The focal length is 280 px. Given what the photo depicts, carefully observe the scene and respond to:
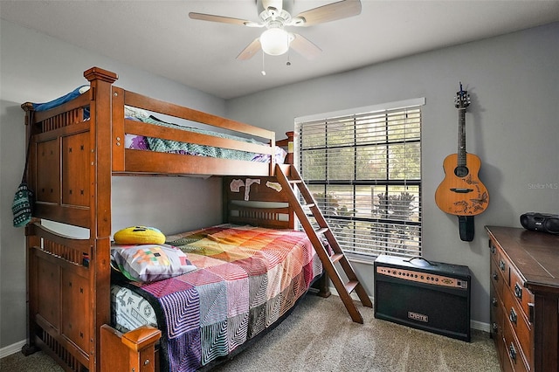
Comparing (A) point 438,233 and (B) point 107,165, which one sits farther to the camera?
(A) point 438,233

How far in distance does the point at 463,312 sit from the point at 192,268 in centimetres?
212

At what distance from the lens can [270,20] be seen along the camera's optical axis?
5.88 ft

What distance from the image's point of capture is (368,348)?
2.12 m

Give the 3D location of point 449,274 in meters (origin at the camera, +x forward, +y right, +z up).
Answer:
(2.27, 1.38, -0.72)

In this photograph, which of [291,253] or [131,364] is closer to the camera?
[131,364]

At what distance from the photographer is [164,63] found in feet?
9.32

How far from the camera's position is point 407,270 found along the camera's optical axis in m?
2.43

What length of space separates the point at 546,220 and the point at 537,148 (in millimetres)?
627

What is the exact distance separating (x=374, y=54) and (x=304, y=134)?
1167 mm

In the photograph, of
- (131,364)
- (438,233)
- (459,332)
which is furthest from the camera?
(438,233)

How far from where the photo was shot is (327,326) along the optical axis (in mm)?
2455

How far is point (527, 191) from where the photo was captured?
2.24 metres

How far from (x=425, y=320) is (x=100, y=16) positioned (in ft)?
11.5

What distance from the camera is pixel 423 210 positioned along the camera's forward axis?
269 cm

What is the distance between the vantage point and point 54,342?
6.34ft

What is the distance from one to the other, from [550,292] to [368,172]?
2.02 meters

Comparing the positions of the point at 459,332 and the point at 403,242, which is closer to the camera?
the point at 459,332

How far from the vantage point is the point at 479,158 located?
2410mm

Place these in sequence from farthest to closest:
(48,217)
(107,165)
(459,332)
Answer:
1. (459,332)
2. (48,217)
3. (107,165)

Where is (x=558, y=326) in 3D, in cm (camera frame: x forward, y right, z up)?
(110, 111, -56)

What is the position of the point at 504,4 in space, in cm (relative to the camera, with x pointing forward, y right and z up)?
(192, 155, 125)

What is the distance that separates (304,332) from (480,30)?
288 cm
